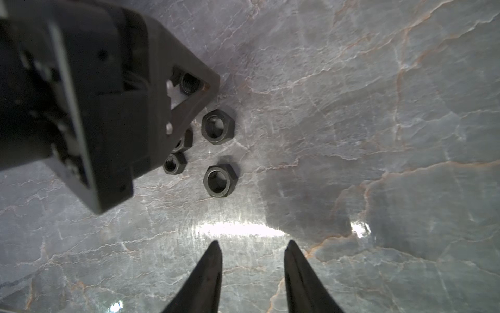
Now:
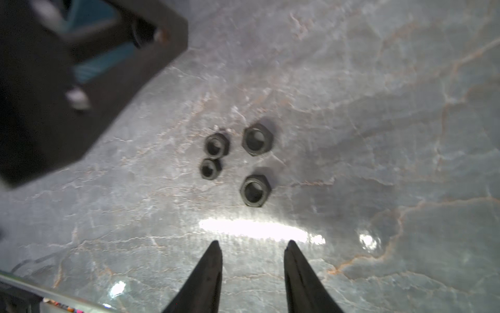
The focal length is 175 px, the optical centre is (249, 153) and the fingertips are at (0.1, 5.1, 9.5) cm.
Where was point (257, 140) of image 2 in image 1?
[218, 128]
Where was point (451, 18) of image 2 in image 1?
out of view
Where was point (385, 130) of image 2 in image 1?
[343, 103]
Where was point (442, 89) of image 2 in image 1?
[395, 56]
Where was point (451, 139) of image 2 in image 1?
[408, 106]
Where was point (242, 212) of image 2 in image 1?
[210, 205]
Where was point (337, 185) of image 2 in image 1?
[302, 166]
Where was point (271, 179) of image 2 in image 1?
[236, 167]
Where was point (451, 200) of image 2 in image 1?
[412, 169]
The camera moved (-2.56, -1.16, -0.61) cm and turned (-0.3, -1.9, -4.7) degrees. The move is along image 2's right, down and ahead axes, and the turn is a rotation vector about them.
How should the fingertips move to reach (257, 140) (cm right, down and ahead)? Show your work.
Match in image 1: (218, 128)
Lens distortion: small
Corrected for the turn = (218, 128) rotated by (0.3, 1.9, 4.7) degrees = (226, 125)
Shift in x = 226 − 257 = -31 px
Pixels from centre = 226 − 249 = -23 px
Depth = (focal length × move right − pixels from centre × move ahead) ÷ shift = (175 × (-2.56) − (-23) × (-0.61)) ÷ (-31) = (-448 − 14.03) ÷ (-31) = -462.03 ÷ (-31) = 14.9 cm
Right of the camera = (x − centre x) × depth ÷ focal length = (257 − 249) × 14.9 ÷ 175 = 0.7 cm
Down from the camera = (y − centre y) × depth ÷ focal length = (140 − 153) × 14.9 ÷ 175 = -1.1 cm
Offset = (right, down, depth) − fingertips = (0.7, -1.1, 14.9) − (0.1, 5.1, 9.5) = (0.6, -6.2, 5.4) cm
If I closed now, would that point be between the fingertips? no
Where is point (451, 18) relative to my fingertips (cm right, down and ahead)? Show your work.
Match in image 1: out of view, so can't triangulate
Depth by eye ≈ 11.5 cm
Right of the camera ≈ 13.3 cm
Down from the camera ≈ -8.3 cm
Offset = (right, down, depth) − fingertips = (13.3, -8.3, 11.5) − (0.1, 5.1, 9.5) = (13.2, -13.4, 2.0) cm
If I closed now, would that point be between the fingertips? no
